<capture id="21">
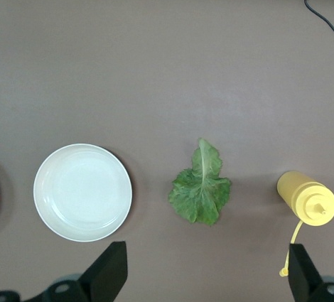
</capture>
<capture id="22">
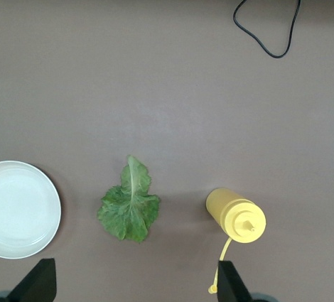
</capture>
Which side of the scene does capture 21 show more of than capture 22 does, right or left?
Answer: Left
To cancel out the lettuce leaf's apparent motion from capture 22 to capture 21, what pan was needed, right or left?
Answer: Right
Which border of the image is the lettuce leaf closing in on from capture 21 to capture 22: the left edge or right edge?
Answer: Left edge
